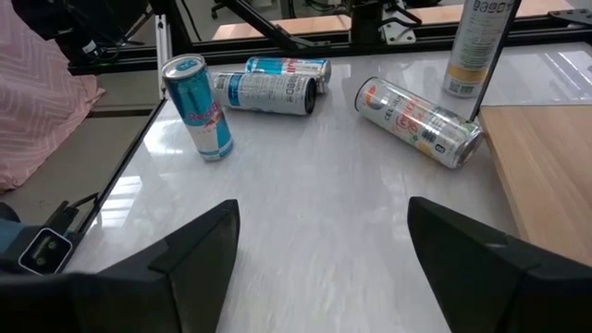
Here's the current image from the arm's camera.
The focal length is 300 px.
Which way is the blue-and-silver canned beverage at x=287, y=66 from the fingertips, left or right, and how far?
2.3 centimeters left

Does reaching the can at x=424, y=124 mean moving the hand left or right?
right

How far ahead along the tool axis is the can at x=424, y=124 from the TCP?
24.7 centimeters

How much approach distance remains between the fingertips and the blue-and-silver canned beverage at x=287, y=66?
39.1 centimeters

How much do I need to move up or down, in my own frame, to center the gripper on the blue-and-silver canned beverage at x=287, y=66?
3.5 centimeters up

